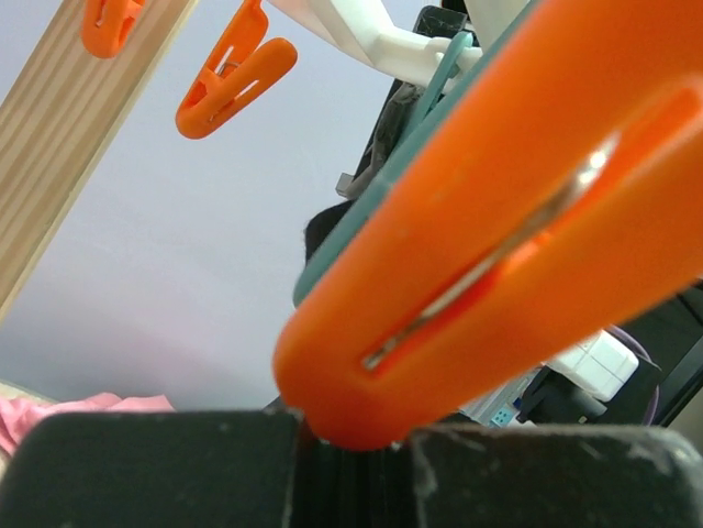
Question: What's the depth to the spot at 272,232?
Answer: about 664 millimeters

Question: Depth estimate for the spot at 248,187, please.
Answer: about 634 millimeters

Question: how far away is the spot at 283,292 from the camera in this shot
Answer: about 697 millimeters

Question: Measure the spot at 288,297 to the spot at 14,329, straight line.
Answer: about 344 millimeters

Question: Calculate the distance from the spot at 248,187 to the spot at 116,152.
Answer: about 161 millimeters

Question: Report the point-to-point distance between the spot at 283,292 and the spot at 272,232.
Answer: about 91 millimeters

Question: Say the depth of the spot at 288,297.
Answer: about 702 millimeters

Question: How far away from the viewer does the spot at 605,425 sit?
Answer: about 453 millimeters

